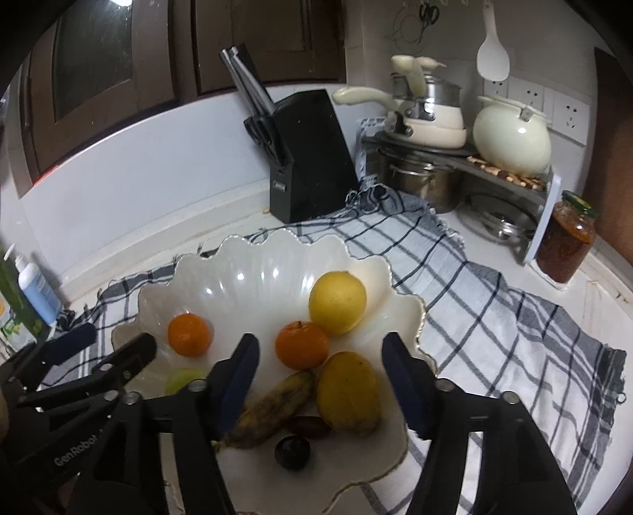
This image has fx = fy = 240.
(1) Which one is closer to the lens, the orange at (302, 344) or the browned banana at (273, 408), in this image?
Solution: browned banana
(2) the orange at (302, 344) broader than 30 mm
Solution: yes
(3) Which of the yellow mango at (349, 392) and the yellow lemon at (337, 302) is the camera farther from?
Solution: yellow lemon
